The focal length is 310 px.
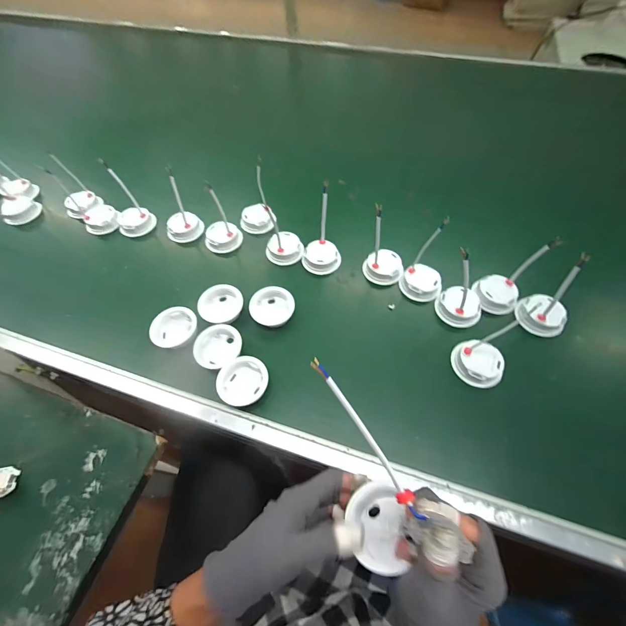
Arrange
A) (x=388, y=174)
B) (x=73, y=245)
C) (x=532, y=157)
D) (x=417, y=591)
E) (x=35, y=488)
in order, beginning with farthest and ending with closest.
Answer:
(x=388, y=174) > (x=532, y=157) > (x=73, y=245) > (x=35, y=488) > (x=417, y=591)

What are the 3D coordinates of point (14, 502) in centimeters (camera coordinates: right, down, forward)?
(-39.2, 24.8, 40.5)

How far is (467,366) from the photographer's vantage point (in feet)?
1.49

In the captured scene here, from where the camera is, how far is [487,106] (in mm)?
1200

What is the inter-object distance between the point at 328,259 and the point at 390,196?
122.9 cm

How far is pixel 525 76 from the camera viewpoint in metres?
1.08

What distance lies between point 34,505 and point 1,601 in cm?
9.4

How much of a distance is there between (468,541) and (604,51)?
1.78 metres

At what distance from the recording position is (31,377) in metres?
0.53

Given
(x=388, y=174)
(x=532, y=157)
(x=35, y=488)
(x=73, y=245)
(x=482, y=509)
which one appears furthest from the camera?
(x=388, y=174)

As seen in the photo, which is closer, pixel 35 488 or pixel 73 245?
pixel 35 488

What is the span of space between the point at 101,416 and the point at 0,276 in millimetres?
462

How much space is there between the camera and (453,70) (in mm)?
1274

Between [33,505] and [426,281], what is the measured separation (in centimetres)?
65.2

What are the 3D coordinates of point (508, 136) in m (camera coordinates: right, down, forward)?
(0.726, -0.653, 1.144)

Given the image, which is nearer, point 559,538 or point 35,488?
point 559,538

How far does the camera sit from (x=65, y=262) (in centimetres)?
68.6

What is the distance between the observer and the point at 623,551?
1.115 ft

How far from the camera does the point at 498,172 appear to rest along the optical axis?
3.884 feet

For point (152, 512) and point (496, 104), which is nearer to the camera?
point (152, 512)

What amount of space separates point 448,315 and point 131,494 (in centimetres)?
52.9

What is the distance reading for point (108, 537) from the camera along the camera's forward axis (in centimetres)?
38.8

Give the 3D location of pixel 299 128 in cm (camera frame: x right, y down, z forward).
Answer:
(-8.2, -108.6, 182.0)
